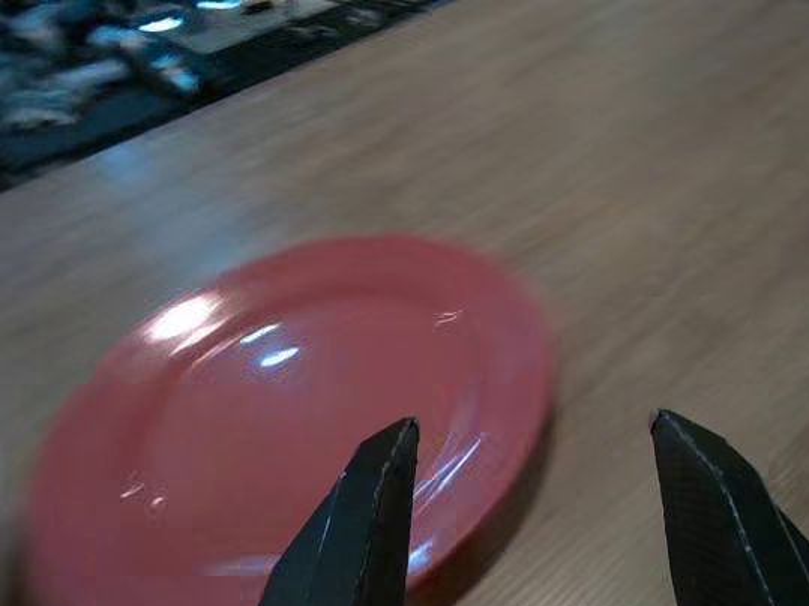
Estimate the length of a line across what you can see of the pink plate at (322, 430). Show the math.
Actual span ~ 22.1 cm
Endpoints: (27, 551), (548, 339)
Span in pixels = sqrt((548 - 27)**2 + (551 - 339)**2) = 562 px
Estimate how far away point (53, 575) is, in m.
0.22
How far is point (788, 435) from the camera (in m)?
0.23
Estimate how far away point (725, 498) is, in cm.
8.0
